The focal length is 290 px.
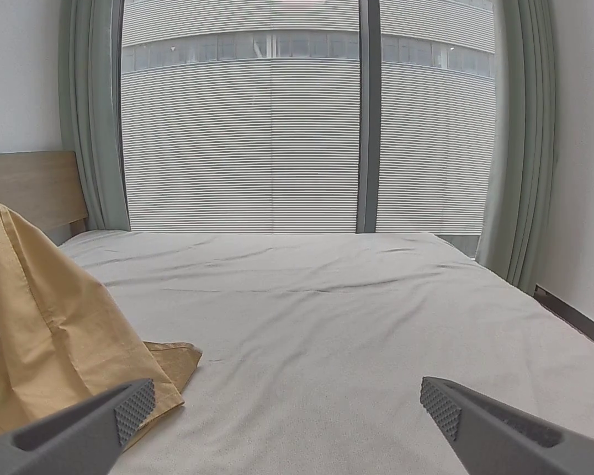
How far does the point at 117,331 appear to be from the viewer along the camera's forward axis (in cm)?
43.3

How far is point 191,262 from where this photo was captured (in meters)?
1.04

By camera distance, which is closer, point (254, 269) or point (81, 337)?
point (81, 337)

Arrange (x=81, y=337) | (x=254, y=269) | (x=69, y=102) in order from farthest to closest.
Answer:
(x=69, y=102) > (x=254, y=269) > (x=81, y=337)

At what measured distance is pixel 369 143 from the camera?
141.9 cm

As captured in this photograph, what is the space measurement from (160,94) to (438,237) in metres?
1.73

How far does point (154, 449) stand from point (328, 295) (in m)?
0.58

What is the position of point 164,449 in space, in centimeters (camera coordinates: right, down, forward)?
(-18.7, 30.5, 32.6)

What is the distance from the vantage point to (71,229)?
1.33 m

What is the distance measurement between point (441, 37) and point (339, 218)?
3.917 feet

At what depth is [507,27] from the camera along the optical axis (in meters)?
1.14

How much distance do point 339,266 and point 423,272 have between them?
305mm

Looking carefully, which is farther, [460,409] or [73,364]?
[73,364]

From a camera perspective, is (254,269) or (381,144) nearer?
(254,269)

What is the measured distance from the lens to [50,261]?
40.2 cm

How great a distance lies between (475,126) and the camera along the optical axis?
139.6 centimetres

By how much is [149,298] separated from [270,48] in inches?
54.85

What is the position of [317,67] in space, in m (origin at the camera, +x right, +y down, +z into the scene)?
(0.119, -0.933, 1.424)

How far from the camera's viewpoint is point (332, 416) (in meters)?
0.40

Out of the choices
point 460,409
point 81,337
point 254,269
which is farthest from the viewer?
point 254,269

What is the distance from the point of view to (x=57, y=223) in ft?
3.89

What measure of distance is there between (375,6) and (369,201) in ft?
3.44

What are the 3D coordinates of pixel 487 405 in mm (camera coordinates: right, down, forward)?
(55, 48, 66)
